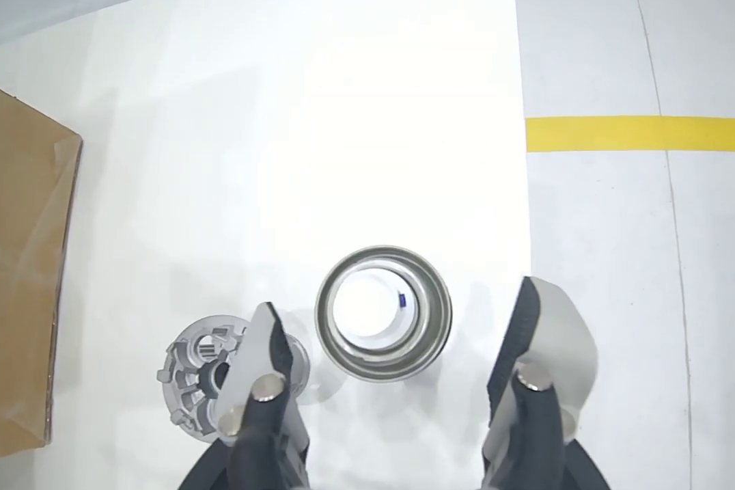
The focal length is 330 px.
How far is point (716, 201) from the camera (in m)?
0.801
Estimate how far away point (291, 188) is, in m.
0.214
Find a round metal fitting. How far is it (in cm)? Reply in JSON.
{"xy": [415, 336], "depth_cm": 9.7}
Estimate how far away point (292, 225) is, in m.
0.211
